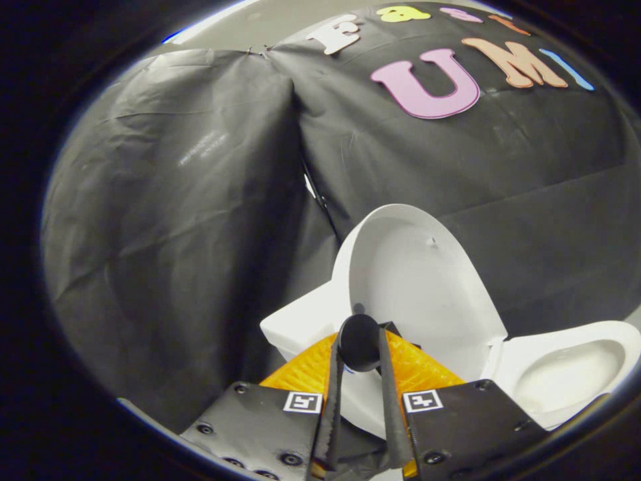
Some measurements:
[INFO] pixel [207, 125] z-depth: 47.0 centimetres
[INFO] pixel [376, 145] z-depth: 60.7 centimetres
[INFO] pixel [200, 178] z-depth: 44.4 centimetres
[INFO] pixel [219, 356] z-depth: 36.0 centimetres
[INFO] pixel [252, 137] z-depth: 53.6 centimetres
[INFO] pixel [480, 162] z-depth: 45.2 centimetres
